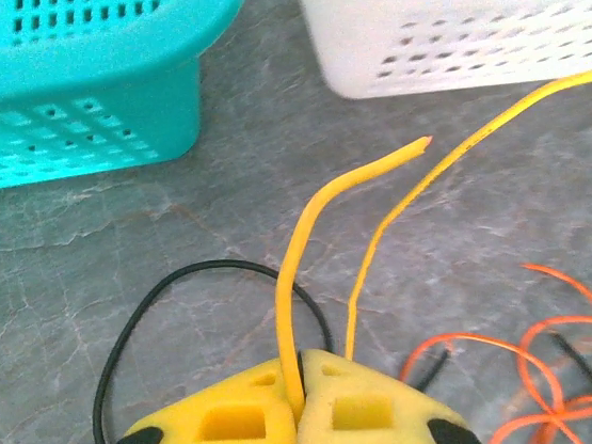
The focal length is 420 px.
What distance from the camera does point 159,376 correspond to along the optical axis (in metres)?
0.171

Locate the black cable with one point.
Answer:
[137, 319]

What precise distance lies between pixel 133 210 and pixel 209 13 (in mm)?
125

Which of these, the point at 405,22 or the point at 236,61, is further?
the point at 236,61

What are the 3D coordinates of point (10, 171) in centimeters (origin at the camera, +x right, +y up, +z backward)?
(-11.2, 2.0, -16.5)

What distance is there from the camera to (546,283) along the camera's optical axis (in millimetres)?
184

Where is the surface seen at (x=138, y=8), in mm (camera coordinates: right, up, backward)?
(-86, 116, -226)

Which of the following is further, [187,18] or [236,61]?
[236,61]

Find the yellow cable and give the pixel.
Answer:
(315, 201)

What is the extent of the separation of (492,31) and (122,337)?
184 millimetres

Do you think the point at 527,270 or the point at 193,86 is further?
the point at 527,270

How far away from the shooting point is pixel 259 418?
0.240ft

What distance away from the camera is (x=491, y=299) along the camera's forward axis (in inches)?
7.16

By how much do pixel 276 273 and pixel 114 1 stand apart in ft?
0.563

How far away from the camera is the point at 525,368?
17.2 cm

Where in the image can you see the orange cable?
[561, 321]

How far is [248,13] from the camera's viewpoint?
0.231 metres

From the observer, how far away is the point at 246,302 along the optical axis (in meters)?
0.180

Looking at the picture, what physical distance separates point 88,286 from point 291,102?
0.421 feet

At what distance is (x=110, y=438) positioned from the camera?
163 millimetres
